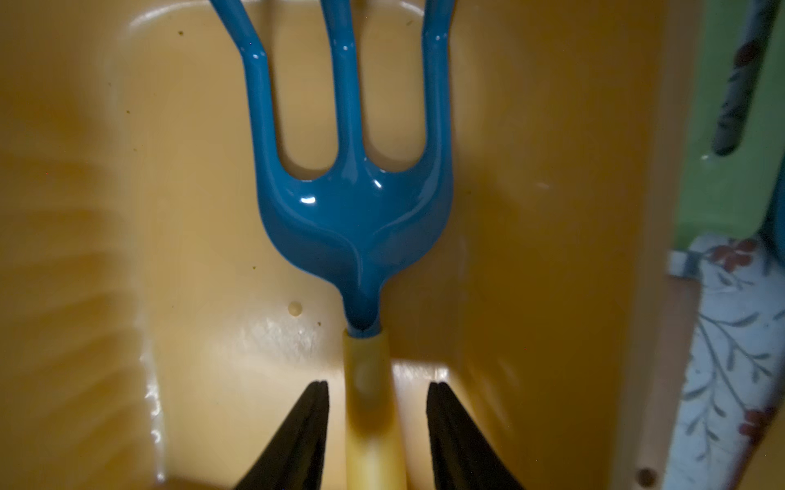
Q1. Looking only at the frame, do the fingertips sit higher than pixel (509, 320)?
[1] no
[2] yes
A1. [1] no

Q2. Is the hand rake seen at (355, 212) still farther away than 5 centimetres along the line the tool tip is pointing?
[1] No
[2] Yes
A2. [1] No

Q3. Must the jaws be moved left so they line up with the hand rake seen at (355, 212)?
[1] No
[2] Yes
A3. [2] Yes

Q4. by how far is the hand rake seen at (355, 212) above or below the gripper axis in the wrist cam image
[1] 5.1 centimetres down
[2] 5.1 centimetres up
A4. [2] 5.1 centimetres up

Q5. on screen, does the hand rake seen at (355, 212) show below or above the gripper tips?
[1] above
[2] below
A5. [1] above

